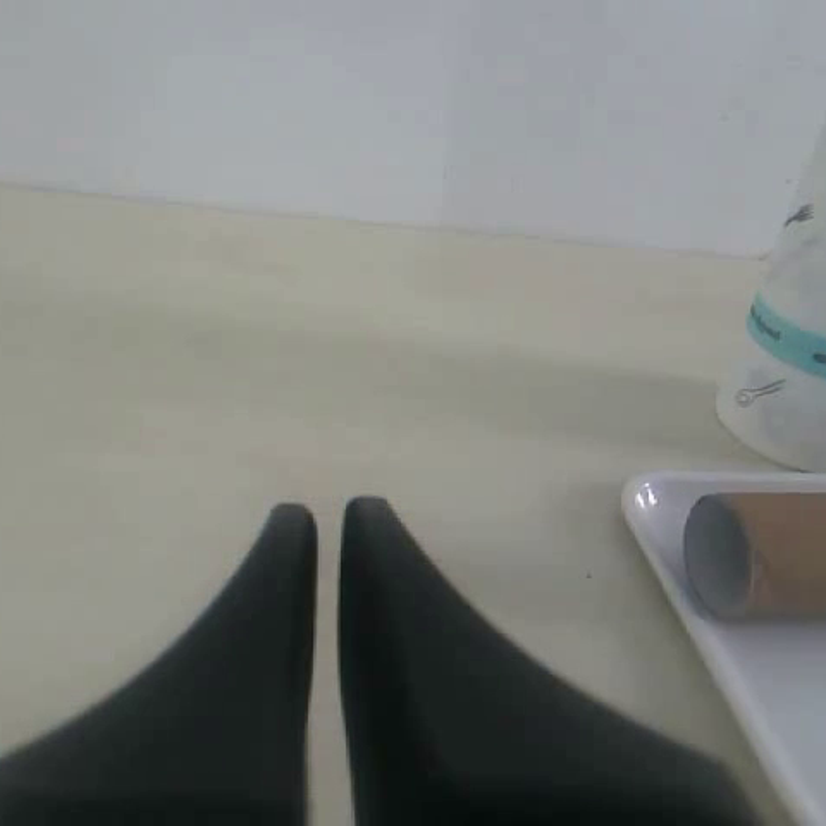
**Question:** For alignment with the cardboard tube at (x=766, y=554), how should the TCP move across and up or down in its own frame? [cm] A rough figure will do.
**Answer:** 16 to the right / 10 down

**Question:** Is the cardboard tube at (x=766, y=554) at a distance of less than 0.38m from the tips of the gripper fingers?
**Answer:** yep

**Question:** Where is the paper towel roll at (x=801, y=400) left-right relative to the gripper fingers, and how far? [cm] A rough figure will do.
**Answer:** 23 to the right

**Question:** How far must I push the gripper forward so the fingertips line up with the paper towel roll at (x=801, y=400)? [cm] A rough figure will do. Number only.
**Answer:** 29

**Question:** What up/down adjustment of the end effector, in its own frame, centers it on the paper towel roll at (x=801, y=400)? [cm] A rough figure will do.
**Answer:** 9 down

